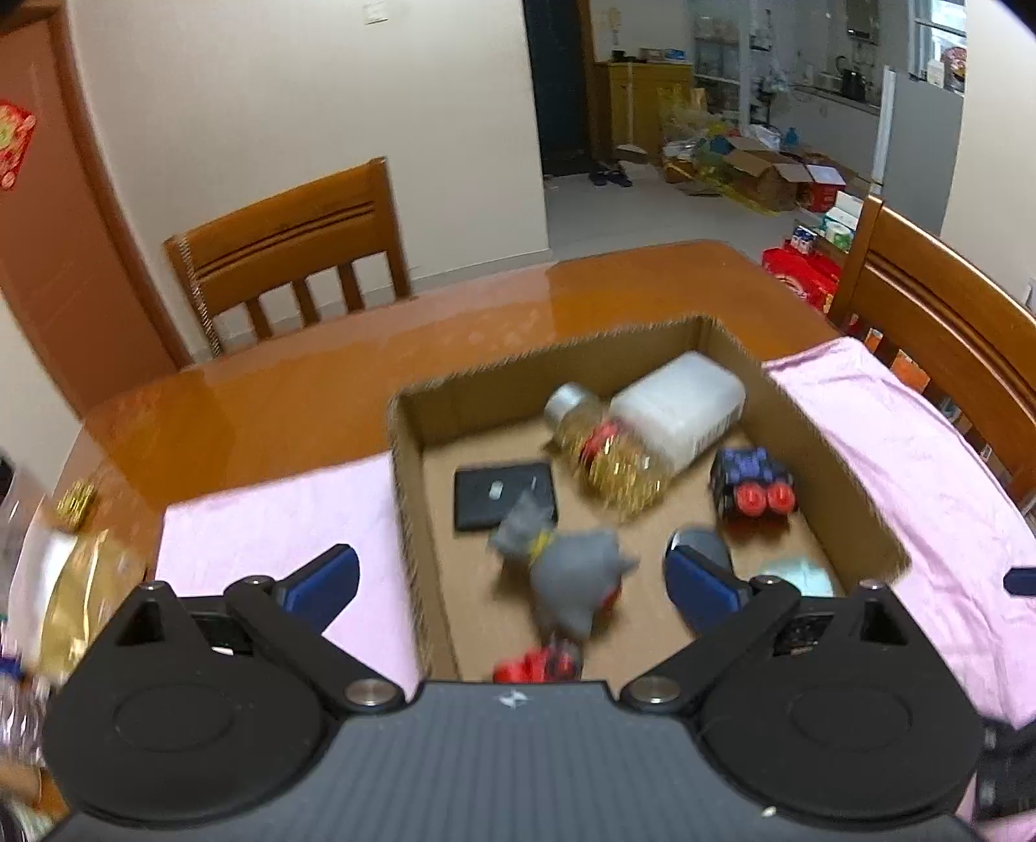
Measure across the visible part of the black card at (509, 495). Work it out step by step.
Actual size ≈ 6.6 cm
Edges: (453, 500), (554, 492)
Apparent size = √((554 - 453)² + (500 - 492)²) = 101 px
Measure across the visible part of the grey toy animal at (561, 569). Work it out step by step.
Actual size ≈ 7.2 cm
Edges: (500, 524), (609, 604)
Apparent size = √((609 - 500)² + (604 - 524)²) = 135 px
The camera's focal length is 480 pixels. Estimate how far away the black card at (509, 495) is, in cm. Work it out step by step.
Distance = focal length × actual size / apparent size = 480 × 6.6 / 101 = 31.4 cm
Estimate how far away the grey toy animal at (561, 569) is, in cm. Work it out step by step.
Distance = focal length × actual size / apparent size = 480 × 7.2 / 135 = 25.6 cm
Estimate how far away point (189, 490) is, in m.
0.378
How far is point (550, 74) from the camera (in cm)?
288.1
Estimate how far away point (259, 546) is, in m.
0.328
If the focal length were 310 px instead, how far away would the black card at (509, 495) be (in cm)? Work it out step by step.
Distance = focal length × actual size / apparent size = 310 × 6.6 / 101 = 20.3 cm
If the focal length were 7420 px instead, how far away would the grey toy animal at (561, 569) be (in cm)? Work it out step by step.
Distance = focal length × actual size / apparent size = 7420 × 7.2 / 135 = 395.7 cm
